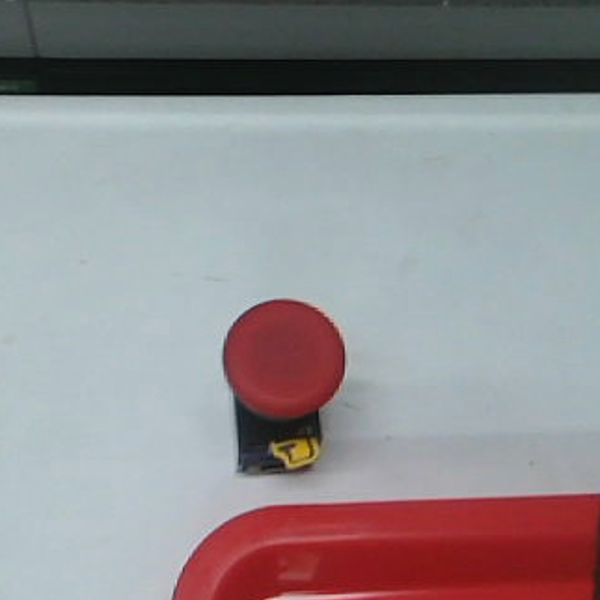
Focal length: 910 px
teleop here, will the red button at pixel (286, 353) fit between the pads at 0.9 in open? Nope.
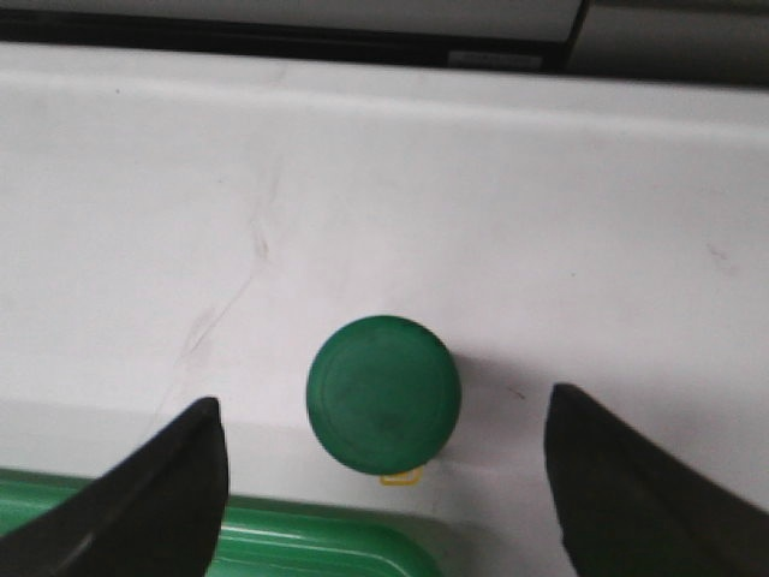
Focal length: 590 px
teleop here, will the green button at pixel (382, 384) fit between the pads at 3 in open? Yep.
